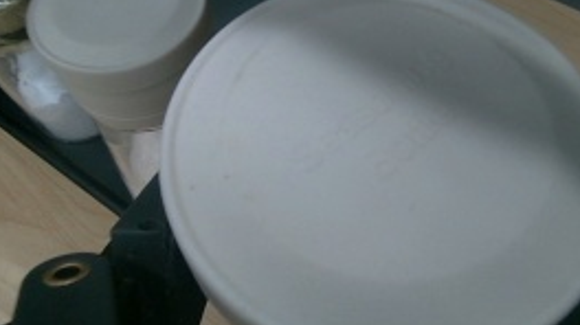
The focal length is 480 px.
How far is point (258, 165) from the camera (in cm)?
6.8
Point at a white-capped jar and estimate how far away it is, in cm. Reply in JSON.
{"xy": [119, 29], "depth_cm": 15.1}
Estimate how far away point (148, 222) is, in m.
0.074
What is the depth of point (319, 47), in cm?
7.9
